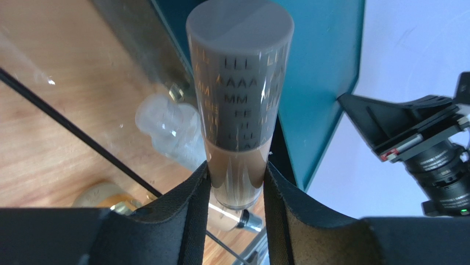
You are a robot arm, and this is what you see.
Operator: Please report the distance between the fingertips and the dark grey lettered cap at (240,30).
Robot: 0.09m.
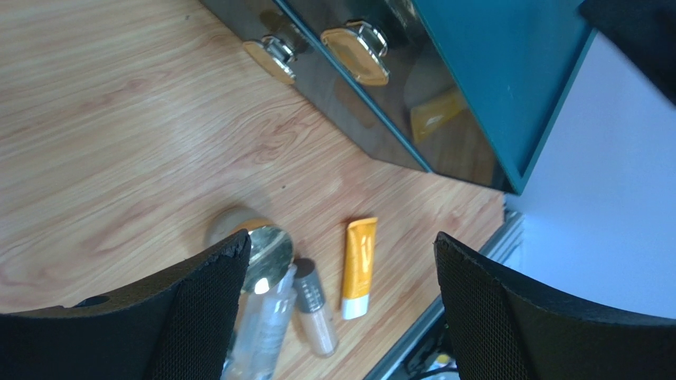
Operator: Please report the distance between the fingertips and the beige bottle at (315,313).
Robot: 0.21m.
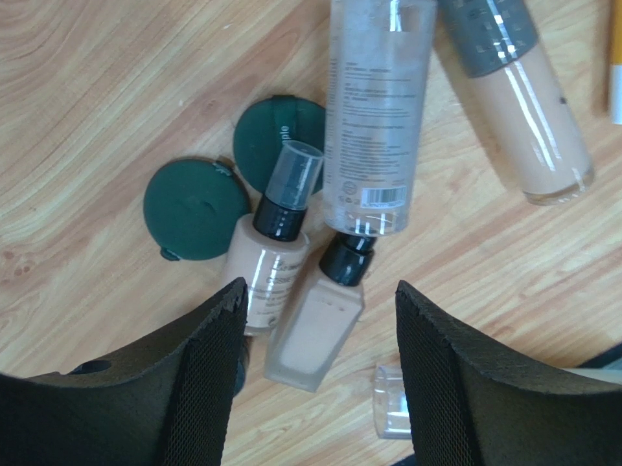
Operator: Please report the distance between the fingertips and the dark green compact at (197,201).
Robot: 0.10m.
